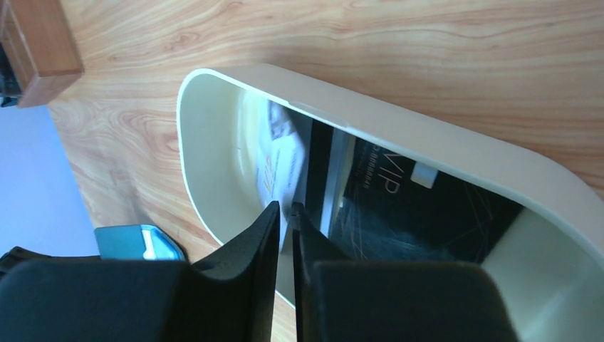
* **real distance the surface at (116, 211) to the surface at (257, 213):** 43.9cm
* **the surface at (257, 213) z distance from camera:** 20.0cm
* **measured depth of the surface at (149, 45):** 25.5cm
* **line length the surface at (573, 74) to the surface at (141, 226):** 43.6cm
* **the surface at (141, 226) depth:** 40.0cm
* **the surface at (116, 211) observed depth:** 52.7cm
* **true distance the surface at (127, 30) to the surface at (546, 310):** 34.3cm
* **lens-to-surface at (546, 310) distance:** 10.6cm
